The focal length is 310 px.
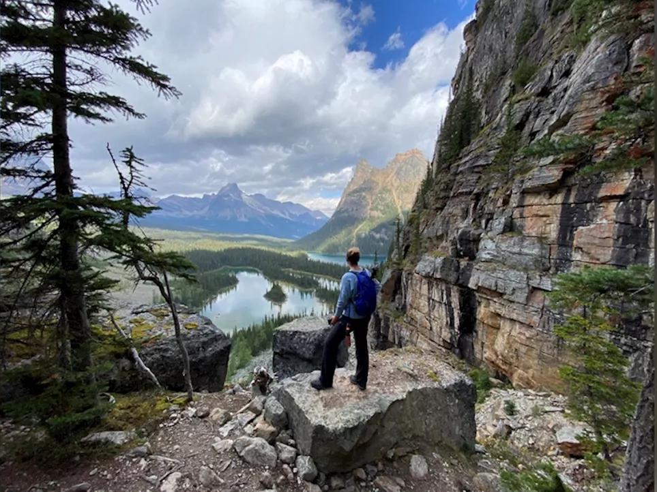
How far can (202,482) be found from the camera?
11.1 feet

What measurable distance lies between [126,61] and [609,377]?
9.69 meters

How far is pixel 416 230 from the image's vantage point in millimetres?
31528

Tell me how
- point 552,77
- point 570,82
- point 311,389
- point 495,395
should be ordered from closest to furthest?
point 311,389 < point 495,395 < point 570,82 < point 552,77

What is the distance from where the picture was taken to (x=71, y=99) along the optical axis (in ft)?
13.0

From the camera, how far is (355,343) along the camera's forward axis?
4.37 m

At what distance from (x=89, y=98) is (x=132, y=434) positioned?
14.7 ft

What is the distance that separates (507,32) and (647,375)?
148 ft

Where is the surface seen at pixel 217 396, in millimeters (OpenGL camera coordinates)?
(-2035, -2747, -5623)

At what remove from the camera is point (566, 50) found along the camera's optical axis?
1856cm

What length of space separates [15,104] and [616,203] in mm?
16146

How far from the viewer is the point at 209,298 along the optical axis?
78488 millimetres

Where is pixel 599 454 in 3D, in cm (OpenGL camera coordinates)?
(474, -365, -544)

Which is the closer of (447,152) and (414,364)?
(414,364)

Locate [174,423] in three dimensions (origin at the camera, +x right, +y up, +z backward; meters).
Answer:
(-2.25, -2.58, -4.47)

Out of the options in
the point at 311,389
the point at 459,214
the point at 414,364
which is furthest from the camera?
the point at 459,214

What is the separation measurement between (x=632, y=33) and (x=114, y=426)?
25.7 feet

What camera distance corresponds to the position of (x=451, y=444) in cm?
472

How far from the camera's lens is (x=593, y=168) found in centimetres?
342

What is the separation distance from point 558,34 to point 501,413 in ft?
88.6

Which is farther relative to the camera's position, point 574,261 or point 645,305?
point 574,261

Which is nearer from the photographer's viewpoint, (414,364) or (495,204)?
(414,364)

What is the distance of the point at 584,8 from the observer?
3861 mm
